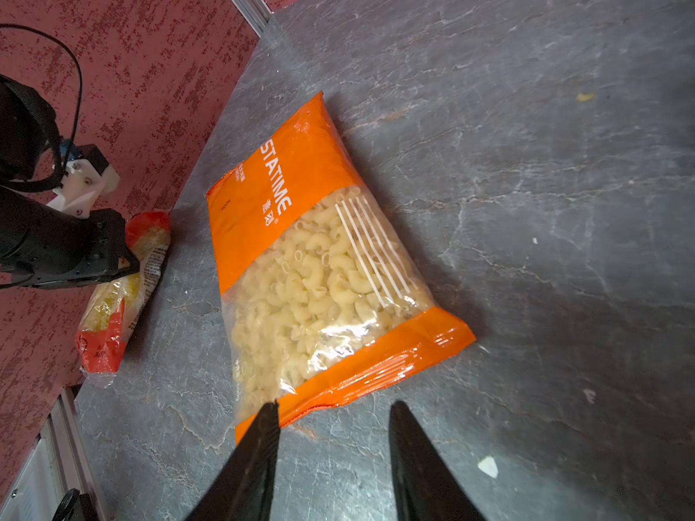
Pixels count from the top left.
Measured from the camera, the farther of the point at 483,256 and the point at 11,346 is the point at 11,346.
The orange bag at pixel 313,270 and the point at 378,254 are 5 cm apart.
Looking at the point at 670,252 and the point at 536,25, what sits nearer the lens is the point at 670,252.
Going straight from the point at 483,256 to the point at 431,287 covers 4 cm.
